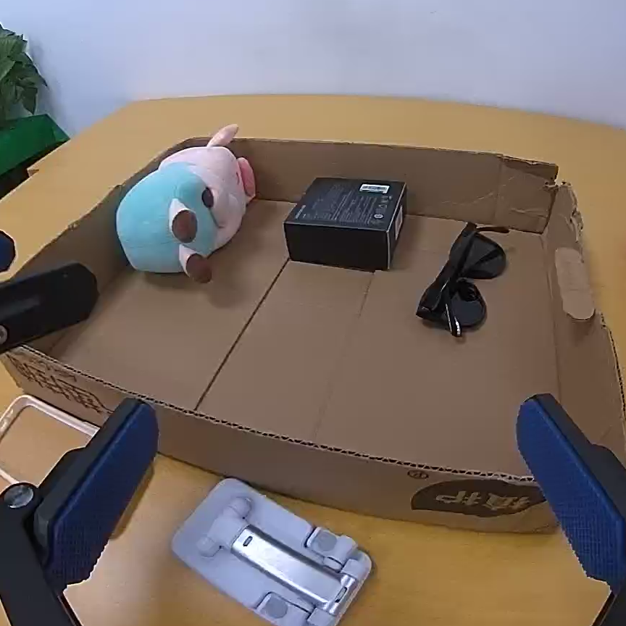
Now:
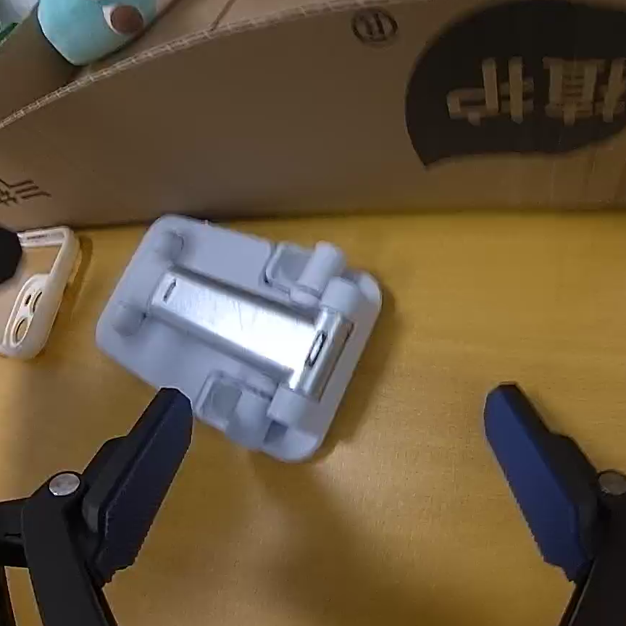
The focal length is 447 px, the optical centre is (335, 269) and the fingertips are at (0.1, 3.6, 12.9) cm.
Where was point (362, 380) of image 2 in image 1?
[354, 607]
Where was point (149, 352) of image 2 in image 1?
[222, 570]
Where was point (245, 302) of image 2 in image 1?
[295, 558]
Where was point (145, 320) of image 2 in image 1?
[221, 550]
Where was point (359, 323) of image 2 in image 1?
[360, 581]
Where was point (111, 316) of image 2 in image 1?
[193, 540]
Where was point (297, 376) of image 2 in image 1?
[327, 605]
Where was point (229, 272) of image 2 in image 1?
[284, 537]
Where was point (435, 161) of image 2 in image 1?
[418, 509]
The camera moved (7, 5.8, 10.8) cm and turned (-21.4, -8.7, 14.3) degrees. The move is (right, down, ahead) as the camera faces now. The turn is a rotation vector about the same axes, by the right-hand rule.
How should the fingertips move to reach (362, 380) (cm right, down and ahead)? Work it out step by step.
In image 1: (354, 607)
Lens distortion: too large to triangulate
Depth ≈ 13.3 cm
Right of the camera = (x - centre x) * depth / focal length = (362 - 335) * 13.3 / 447 = 0.8 cm
Down from the camera = (y - centre y) * depth / focal length = (380 - 269) * 13.3 / 447 = 3.3 cm
Offset = (right, down, depth) - fingertips = (0.8, 3.3, 13.3) - (0.1, 3.6, 12.9) = (0.7, -0.3, 0.4) cm
Would the fingertips close on that exact spot? yes
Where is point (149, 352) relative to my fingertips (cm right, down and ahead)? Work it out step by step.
In image 1: (222, 570)
Lens distortion: large, but it has little effect on this depth
Corrected for the turn = (222, 570) rotated by (21.4, 8.7, -14.3) degrees = (349, 374)
Shift in x = 349 - 149 = 200 px
Pixels from centre = 349 - 335 = 14 px
Depth = (focal length * move right - pixels from centre * move ahead) / shift = (447 * 7 - 14 * 10.8) / 200 = (3129 - 151.2) / 200 = 2977.8 / 200 = 14.9 cm
Right of the camera ≈ -6.7 cm
Down from the camera ≈ 3.0 cm
Offset = (right, down, depth) - fingertips = (-6.7, 3.0, 14.9) - (0.1, 3.6, 12.9) = (-6.8, -0.6, 2.0) cm
Would the fingertips close on that exact spot? no
